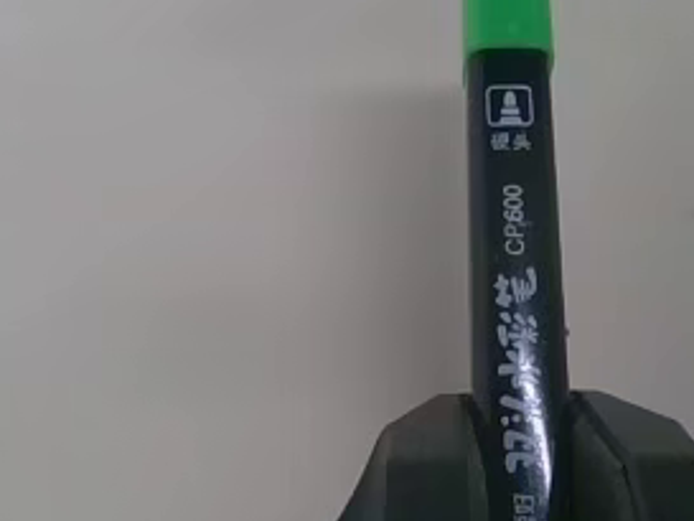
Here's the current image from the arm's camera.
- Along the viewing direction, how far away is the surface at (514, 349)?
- 92 mm
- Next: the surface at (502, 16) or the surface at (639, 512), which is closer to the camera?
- the surface at (639, 512)
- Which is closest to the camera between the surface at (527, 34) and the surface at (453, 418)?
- the surface at (453, 418)
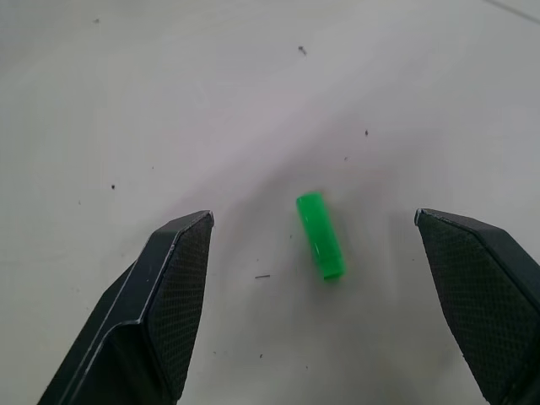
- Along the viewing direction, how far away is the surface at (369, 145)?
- 129 mm
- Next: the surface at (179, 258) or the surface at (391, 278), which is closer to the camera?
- the surface at (179, 258)
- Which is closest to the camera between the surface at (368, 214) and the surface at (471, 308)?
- the surface at (471, 308)
